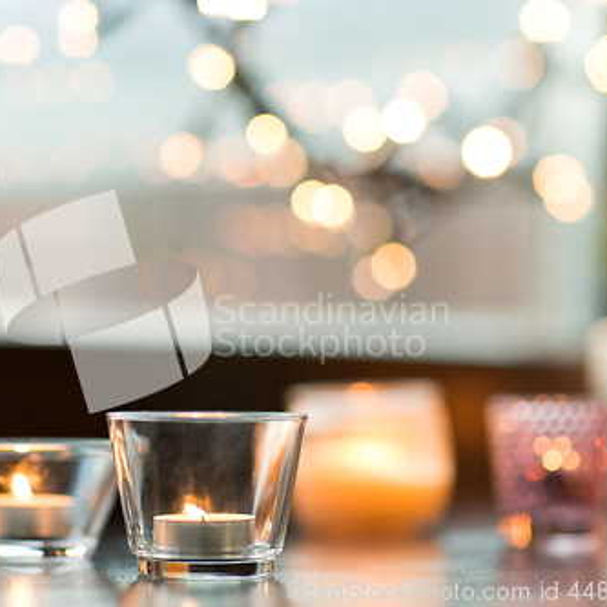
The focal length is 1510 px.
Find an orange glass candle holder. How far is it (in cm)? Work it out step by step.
Pixel: (372, 458)
Opposite edges: (321, 536), (427, 380)
Size in the image = sqrt((427 - 321)^2 + (536 - 380)^2) = 189 px
Real size: about 9.5 cm
Distance from the camera = focal length * real size / size in the image = 1510 * 9.5 / 189 = 75.9 cm
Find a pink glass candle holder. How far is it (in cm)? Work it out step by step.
Pixel: (551, 469)
Opposite edges: (538, 396), (565, 549)
Size in the image = sqrt((565 - 538)^2 + (549 - 396)^2) = 155 px
Real size: about 7.7 cm
Distance from the camera = focal length * real size / size in the image = 1510 * 7.7 / 155 = 75.0 cm
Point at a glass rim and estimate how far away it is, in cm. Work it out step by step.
Pixel: (205, 416)
Opposite edges: (108, 416), (305, 416)
Size in the image = 305 - 108 = 197 px
Real size: about 7.4 cm
Distance from the camera = focal length * real size / size in the image = 1510 * 7.4 / 197 = 56.7 cm
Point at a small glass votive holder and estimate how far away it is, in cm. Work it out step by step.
Pixel: (206, 489)
Opposite edges: (119, 485), (292, 491)
Size in the image = sqrt((292 - 119)^2 + (491 - 485)^2) = 173 px
Real size: about 6.5 cm
Distance from the camera = focal length * real size / size in the image = 1510 * 6.5 / 173 = 56.7 cm
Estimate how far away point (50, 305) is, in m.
0.852
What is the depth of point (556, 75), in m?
1.043
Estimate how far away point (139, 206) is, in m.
0.891
